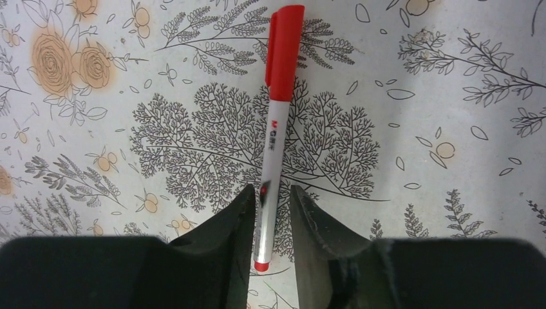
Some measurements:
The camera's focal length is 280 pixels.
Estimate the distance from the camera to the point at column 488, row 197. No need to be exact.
The range from the camera to the point at column 488, row 197 is 12 cm.
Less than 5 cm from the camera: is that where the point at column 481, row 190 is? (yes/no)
no
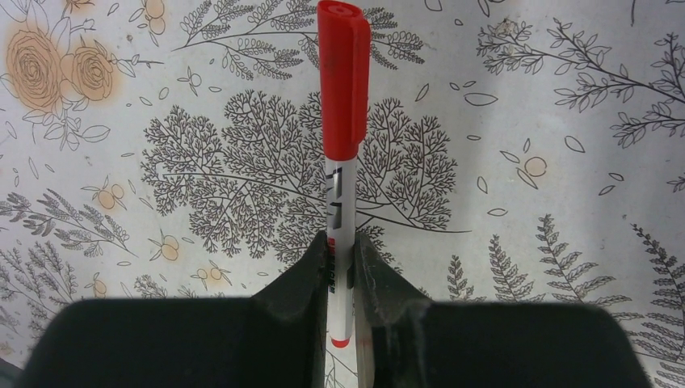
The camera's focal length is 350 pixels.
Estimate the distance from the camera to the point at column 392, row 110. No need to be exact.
The range from the camera to the point at column 392, row 110 is 14 cm.
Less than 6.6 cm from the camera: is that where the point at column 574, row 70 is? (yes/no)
no
